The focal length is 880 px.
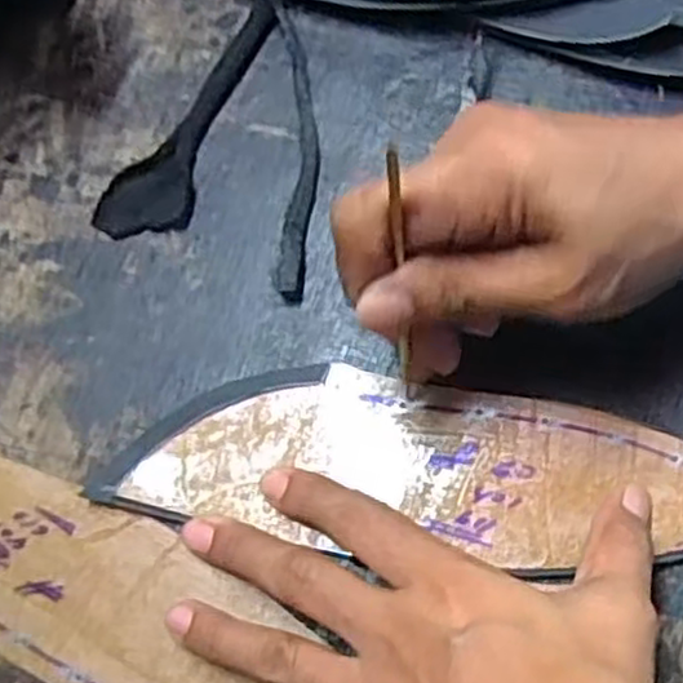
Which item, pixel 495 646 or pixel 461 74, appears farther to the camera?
pixel 461 74

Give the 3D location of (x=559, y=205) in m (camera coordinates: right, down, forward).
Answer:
(0.059, -0.035, 0.239)

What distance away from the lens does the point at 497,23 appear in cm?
35.3

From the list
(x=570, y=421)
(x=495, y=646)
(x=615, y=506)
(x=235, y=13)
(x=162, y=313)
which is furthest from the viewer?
(x=235, y=13)

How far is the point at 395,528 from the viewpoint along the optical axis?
0.262 m

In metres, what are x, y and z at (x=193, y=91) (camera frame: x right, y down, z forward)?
(-0.053, -0.092, 0.376)

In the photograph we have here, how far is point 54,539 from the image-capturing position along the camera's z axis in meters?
0.319

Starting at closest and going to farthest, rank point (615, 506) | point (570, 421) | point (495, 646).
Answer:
point (495, 646) → point (615, 506) → point (570, 421)

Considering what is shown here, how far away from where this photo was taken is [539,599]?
23.0cm

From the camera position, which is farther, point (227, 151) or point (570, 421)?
point (227, 151)

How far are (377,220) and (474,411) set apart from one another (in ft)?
0.295

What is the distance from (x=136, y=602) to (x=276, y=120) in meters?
0.187

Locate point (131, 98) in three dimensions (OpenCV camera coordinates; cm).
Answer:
(-7.7, -8.9, 38.1)

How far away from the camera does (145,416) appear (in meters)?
0.330

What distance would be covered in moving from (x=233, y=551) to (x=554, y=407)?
118mm

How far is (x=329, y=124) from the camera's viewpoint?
0.362m

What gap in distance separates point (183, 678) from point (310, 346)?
123 millimetres

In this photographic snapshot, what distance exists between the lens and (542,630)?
220 mm

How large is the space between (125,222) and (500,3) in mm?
160

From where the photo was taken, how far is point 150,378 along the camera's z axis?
13.23 inches

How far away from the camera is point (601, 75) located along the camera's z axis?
1.130 ft

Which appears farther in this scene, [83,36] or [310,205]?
[83,36]

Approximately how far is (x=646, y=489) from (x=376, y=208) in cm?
13.0
